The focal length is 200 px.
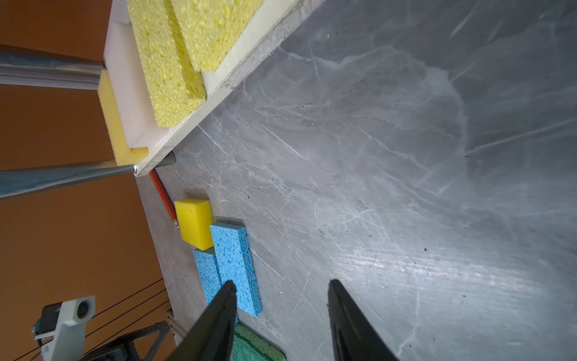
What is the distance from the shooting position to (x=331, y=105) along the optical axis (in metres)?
0.166

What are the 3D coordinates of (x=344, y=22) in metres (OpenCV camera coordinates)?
(0.046, -0.105, 0.148)

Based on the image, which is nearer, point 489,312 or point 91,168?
point 489,312

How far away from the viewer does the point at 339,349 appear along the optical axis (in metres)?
0.081

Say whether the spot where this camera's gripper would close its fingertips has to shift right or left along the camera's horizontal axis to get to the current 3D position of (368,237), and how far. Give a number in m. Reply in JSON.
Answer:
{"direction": "right", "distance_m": 0.073}

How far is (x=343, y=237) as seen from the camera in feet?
0.600

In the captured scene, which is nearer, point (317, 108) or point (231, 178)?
point (317, 108)

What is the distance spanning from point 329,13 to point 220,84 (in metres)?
0.097

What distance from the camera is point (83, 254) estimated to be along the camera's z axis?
55.0cm

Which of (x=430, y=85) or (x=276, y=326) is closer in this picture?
(x=430, y=85)

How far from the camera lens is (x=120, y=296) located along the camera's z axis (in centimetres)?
59.8

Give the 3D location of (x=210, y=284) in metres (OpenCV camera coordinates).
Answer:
(-0.125, 0.180, 0.355)

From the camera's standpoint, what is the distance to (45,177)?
0.272 metres

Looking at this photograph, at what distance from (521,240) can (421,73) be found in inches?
4.07

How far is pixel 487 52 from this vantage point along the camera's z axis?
0.106 meters

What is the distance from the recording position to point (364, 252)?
0.173m

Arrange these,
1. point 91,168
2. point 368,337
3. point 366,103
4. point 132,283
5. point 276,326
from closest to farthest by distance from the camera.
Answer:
point 368,337 < point 366,103 < point 276,326 < point 91,168 < point 132,283

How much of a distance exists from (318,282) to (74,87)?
799 millimetres

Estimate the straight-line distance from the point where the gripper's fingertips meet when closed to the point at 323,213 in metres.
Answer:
0.107

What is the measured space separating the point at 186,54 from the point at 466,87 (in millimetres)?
186

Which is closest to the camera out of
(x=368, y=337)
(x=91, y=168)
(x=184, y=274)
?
(x=368, y=337)

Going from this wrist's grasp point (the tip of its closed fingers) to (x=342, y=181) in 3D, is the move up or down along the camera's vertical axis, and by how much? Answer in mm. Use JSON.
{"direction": "up", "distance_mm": 45}

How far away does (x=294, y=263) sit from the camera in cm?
23.1

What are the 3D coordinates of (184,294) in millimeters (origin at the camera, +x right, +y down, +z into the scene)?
(-250, 286, 518)

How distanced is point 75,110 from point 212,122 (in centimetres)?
57.4

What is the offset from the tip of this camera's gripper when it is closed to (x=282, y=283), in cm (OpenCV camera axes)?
(0.2, 7.6, 15.7)

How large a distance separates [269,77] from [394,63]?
0.373ft
